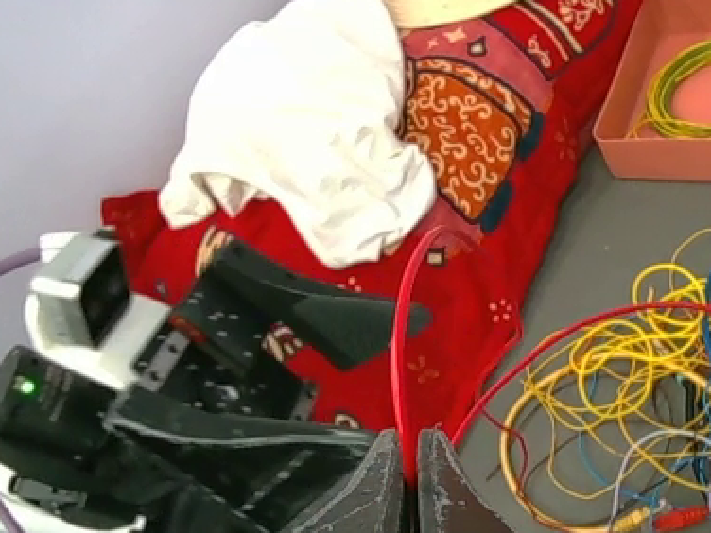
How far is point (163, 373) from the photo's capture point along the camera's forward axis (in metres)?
0.37

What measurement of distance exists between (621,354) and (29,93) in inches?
23.59

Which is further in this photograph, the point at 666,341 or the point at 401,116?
the point at 401,116

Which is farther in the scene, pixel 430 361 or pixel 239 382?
pixel 430 361

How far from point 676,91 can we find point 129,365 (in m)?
0.61

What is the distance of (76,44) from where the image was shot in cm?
76.8

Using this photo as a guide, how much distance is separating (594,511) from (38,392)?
40.3cm

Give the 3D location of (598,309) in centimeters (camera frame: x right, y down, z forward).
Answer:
(21.9, 3.8, 65.0)

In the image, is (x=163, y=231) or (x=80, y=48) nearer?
(x=80, y=48)

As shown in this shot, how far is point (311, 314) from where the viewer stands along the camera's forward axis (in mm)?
409

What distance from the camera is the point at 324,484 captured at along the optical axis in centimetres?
32.5

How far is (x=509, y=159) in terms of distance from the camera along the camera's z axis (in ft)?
2.24

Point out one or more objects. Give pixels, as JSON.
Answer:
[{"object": "red cable", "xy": [398, 360]}]

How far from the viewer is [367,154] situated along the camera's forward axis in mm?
664

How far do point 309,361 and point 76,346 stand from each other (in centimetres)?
32.3

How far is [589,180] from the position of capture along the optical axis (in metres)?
0.74

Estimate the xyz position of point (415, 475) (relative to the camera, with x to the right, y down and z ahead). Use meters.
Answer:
(0.009, 0.033, 0.115)

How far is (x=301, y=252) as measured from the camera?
2.226 ft
